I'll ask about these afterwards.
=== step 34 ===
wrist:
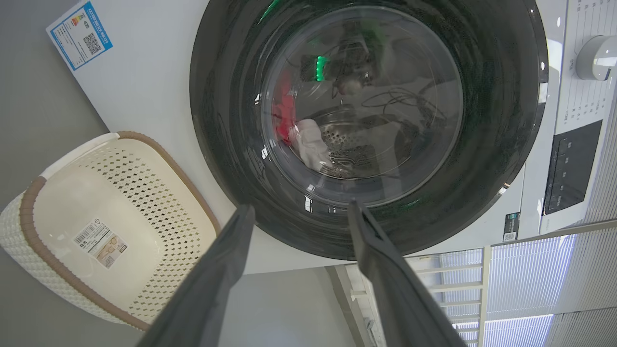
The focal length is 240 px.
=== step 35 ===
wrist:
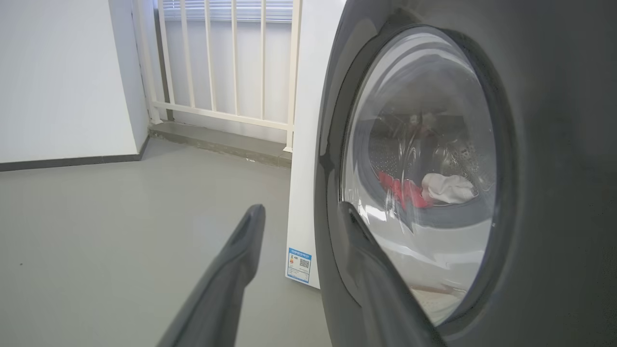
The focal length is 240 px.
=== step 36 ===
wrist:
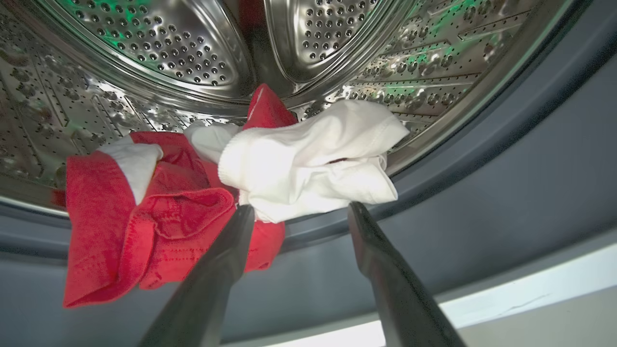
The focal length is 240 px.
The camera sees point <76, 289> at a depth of 11 centimeters.
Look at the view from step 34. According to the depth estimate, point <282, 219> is 39 centimeters from the camera.
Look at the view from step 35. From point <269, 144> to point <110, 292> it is 100 centimeters.
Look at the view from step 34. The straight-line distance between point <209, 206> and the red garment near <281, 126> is 21 centimeters.
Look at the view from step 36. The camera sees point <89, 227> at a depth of 12 centimeters.
